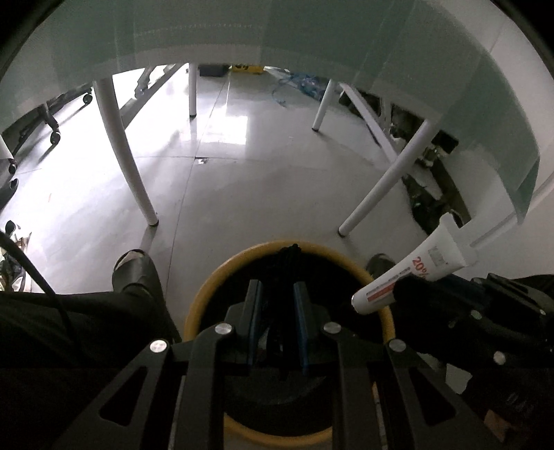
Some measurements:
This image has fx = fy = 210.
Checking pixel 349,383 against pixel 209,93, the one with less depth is pixel 349,383.
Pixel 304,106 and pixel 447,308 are 102.7 centimetres apart.
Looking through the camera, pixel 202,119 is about 67.6 centimetres away.
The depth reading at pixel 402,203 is 68.7 centimetres.
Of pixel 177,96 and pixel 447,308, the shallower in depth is pixel 447,308.
